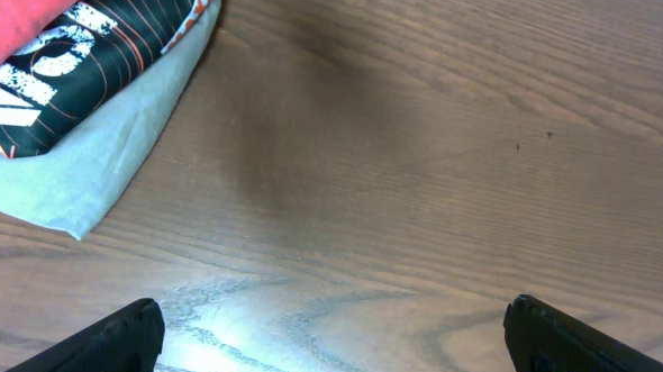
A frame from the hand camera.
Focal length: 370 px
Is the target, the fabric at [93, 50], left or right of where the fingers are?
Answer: The answer is left.
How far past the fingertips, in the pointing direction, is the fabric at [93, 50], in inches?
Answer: Roughly 6.5in.
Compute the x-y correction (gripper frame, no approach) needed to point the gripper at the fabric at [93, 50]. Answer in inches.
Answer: You'd move 5.8in to the left and 2.0in up.
